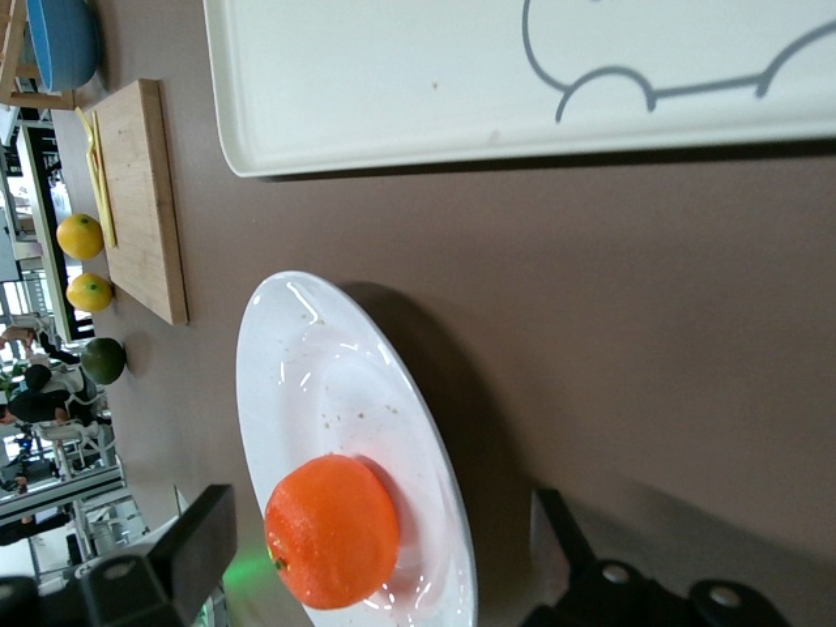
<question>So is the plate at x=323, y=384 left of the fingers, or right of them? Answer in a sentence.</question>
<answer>To reach the plate at x=323, y=384, the hand has to go left.</answer>
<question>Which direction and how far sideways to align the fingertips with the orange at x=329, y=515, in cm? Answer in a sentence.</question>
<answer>The left/right gap between the gripper fingers and the orange at x=329, y=515 measures 3.2 cm left.</answer>
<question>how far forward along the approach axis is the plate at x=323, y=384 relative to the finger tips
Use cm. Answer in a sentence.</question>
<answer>The along-axis distance from the fingertips to the plate at x=323, y=384 works out to 13.9 cm.</answer>
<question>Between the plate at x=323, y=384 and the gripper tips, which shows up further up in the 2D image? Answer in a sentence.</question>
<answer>The plate at x=323, y=384 is further up in the 2D image.</answer>
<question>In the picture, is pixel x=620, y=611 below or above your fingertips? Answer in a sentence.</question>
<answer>In the picture, pixel x=620, y=611 is below the fingertips.</answer>
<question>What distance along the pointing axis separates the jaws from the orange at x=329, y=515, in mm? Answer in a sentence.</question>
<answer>The along-axis distance from the fingertips to the orange at x=329, y=515 works out to 71 mm.</answer>
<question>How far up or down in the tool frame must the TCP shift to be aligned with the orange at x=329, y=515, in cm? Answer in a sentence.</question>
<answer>In the gripper's frame, the vertical correction needed to align with the orange at x=329, y=515 is 4.3 cm down.</answer>
